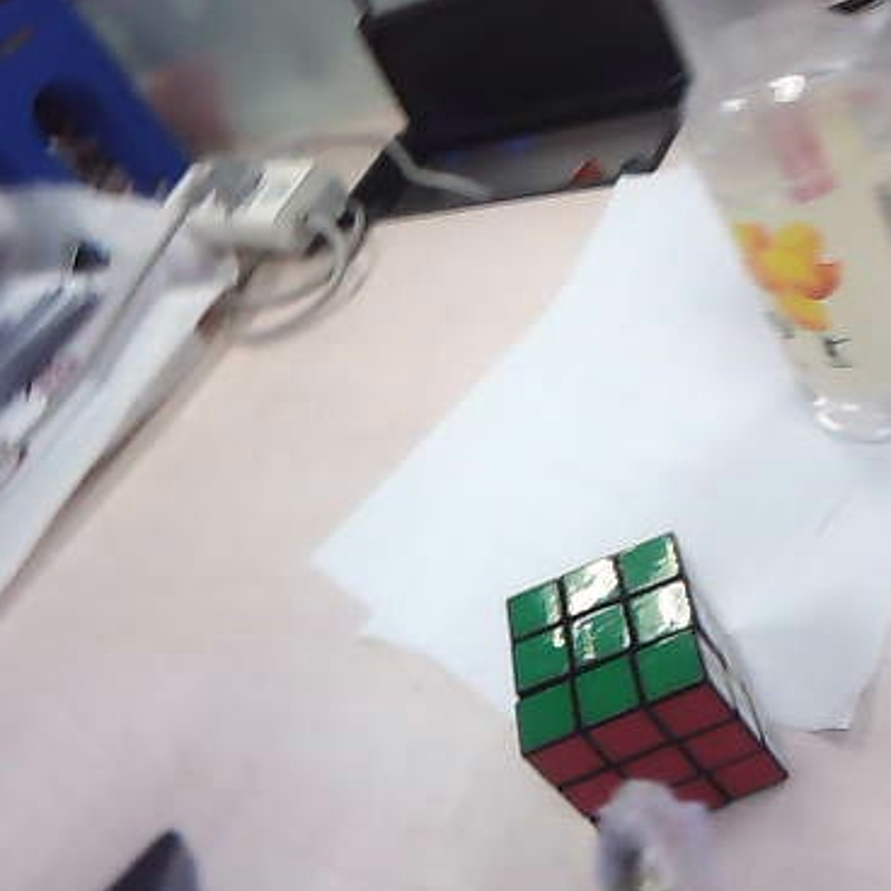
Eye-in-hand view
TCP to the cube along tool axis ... 15.3 cm
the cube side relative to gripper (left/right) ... Right
